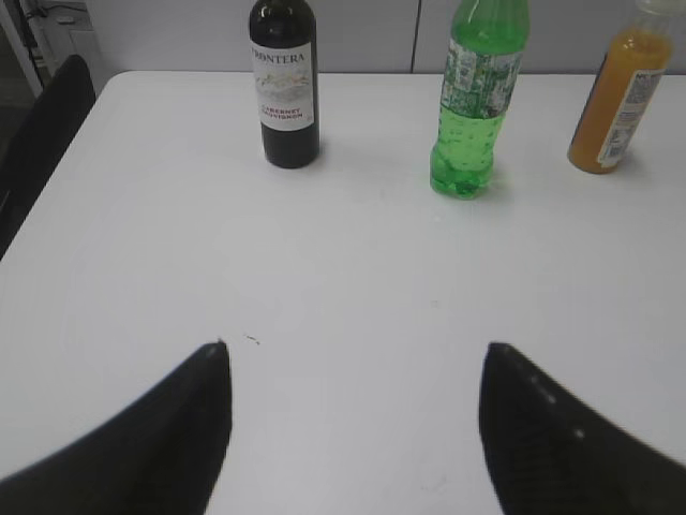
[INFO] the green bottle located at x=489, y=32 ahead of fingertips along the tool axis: 331 mm
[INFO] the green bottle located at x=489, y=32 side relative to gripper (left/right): Right
